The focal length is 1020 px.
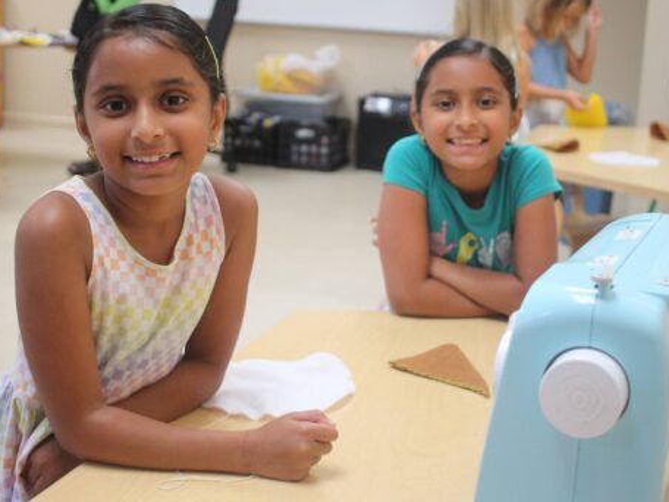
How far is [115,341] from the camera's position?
1.28m

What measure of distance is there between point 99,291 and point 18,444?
24 centimetres

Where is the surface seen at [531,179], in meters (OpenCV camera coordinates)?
(0.36, -0.13, 1.83)

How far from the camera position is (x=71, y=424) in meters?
1.17

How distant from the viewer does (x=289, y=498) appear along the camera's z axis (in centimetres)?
109

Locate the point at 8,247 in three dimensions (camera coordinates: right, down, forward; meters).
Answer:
(-1.46, -0.02, 4.57)

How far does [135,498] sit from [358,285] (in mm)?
3157

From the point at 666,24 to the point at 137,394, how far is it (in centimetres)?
360

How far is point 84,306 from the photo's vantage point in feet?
3.86

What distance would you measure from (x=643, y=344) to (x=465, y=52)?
1074mm

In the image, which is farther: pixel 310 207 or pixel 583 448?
pixel 310 207

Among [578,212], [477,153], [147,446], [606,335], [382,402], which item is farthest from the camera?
[578,212]

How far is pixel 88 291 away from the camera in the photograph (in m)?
1.22

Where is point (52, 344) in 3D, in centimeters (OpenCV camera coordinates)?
(-32, 11, 116)

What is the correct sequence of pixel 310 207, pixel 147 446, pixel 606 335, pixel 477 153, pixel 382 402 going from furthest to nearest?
pixel 310 207, pixel 477 153, pixel 382 402, pixel 147 446, pixel 606 335

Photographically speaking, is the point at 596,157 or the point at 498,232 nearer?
the point at 498,232

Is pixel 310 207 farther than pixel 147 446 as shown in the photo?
Yes

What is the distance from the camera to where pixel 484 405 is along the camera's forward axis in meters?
1.35

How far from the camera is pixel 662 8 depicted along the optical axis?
427 cm

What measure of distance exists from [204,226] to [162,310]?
12 cm

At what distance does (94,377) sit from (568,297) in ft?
2.01

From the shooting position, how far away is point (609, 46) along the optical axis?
6132mm

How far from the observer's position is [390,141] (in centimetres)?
654
